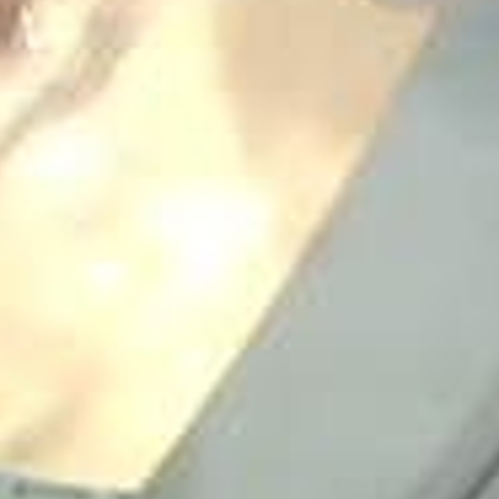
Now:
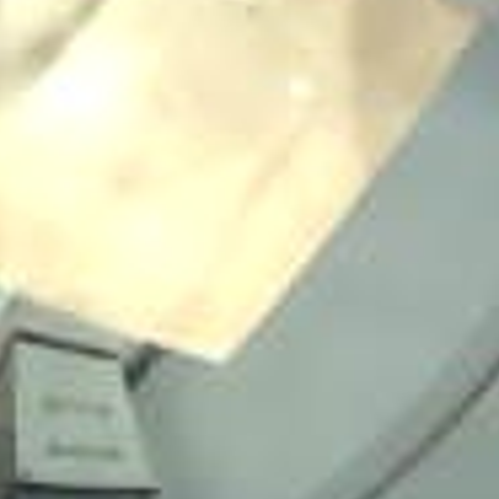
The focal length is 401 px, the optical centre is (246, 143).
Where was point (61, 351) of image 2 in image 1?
hidden
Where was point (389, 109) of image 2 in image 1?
[314, 158]
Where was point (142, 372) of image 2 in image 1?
hidden
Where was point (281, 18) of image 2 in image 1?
[106, 55]
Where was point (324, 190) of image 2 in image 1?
[234, 281]
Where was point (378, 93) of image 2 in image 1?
[292, 139]
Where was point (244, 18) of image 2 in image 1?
[45, 65]
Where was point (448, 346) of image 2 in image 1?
[455, 415]
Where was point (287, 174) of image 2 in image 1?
[167, 270]
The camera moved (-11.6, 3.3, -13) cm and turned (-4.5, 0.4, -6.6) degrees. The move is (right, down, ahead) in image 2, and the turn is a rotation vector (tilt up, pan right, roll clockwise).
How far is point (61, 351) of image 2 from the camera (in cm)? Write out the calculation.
Match in image 1: hidden, so can't triangulate
Depth ≈ 117.4 cm
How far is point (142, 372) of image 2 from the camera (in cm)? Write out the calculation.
Match in image 1: hidden, so can't triangulate
Depth ≈ 130.1 cm
